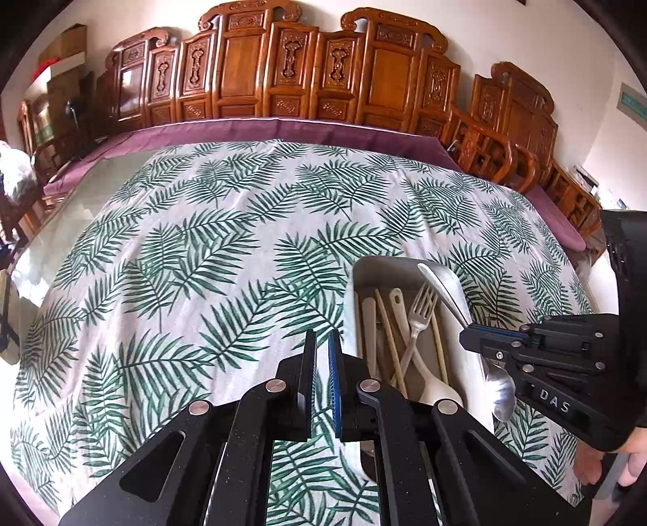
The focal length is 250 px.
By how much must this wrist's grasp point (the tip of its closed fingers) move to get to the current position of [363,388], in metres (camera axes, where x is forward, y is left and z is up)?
(-0.053, -0.014, -0.003)

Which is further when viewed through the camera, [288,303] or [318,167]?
[318,167]

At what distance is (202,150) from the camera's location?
48.1cm

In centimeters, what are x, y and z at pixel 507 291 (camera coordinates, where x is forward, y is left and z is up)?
(31.2, -28.9, -2.5)

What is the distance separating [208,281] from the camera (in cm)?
26.7

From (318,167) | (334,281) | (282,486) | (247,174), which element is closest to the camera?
(282,486)

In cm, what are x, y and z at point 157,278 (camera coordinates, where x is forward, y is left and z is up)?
(26.0, 20.7, -0.3)

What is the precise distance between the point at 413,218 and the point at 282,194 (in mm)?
216

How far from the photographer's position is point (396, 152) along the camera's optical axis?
0.81 m

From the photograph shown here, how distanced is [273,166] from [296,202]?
13.3 centimetres

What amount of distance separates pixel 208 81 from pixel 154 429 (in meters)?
1.34

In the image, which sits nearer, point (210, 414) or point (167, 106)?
point (210, 414)

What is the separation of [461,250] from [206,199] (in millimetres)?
421

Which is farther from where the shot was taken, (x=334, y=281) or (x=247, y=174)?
(x=247, y=174)

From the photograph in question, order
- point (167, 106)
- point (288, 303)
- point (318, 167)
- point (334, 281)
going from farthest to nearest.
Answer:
point (167, 106) > point (318, 167) > point (334, 281) > point (288, 303)

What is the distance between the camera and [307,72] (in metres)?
0.85

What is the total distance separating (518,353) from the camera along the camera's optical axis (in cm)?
10.9

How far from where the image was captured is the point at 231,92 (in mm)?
892

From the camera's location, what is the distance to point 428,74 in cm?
81.1

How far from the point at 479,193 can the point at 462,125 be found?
616mm

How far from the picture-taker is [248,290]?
0.27 metres

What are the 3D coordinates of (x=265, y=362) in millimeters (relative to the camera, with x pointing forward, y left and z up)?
(219, 54, -82)

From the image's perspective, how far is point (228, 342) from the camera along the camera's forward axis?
0.746 ft

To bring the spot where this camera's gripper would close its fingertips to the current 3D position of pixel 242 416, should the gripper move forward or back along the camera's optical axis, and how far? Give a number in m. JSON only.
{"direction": "back", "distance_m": 0.067}

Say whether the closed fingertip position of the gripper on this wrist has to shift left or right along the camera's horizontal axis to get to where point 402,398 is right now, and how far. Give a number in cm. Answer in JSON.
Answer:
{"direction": "right", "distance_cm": 2.6}

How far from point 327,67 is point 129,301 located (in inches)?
45.91

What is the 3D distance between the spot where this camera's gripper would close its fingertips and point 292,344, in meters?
0.11
